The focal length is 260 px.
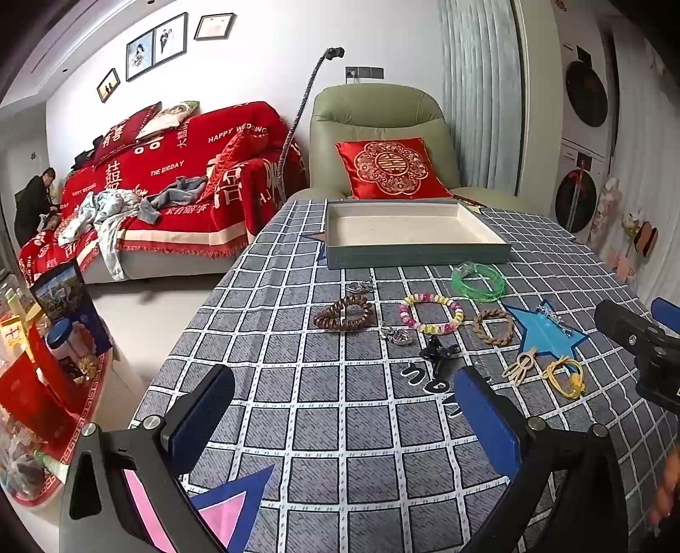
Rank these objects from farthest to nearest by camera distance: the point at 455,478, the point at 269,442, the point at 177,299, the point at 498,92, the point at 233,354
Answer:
the point at 177,299
the point at 498,92
the point at 233,354
the point at 269,442
the point at 455,478

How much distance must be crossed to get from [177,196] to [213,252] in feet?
1.33

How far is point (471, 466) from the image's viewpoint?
0.460ft

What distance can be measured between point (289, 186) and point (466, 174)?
3.324ft

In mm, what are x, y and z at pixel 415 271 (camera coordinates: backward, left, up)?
(-351, -100, 27)

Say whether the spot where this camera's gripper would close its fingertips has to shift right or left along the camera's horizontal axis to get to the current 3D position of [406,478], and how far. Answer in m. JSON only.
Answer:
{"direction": "right", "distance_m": 0.043}

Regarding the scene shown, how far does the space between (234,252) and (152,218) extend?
48.4cm

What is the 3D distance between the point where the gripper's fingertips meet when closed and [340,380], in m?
0.09

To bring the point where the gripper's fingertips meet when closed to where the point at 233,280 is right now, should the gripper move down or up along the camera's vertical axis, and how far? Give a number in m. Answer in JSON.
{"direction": "up", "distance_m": 0.049}

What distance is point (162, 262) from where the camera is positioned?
1.09 m

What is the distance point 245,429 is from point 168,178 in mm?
1841

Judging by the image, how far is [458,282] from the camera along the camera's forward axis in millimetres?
320

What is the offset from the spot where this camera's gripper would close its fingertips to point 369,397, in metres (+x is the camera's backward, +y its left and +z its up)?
(-0.069, -0.022, -0.052)

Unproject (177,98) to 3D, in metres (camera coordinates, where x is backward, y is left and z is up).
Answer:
(-1.306, 1.272, 1.478)

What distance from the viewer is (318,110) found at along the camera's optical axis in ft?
3.65

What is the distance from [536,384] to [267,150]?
1558mm

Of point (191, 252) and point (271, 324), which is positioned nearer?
point (271, 324)

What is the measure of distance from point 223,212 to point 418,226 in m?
0.77

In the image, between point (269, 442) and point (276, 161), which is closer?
point (269, 442)

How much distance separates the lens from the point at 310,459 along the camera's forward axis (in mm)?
158

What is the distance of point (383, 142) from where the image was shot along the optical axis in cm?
104.7

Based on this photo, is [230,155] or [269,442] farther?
[230,155]

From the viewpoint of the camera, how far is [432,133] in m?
1.13

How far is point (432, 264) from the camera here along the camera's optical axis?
1.191 ft

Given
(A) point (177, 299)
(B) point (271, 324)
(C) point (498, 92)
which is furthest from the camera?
(A) point (177, 299)

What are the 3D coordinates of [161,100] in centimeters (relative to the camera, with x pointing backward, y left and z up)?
(-128.0, 144.2, 150.9)

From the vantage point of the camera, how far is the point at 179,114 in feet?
4.02
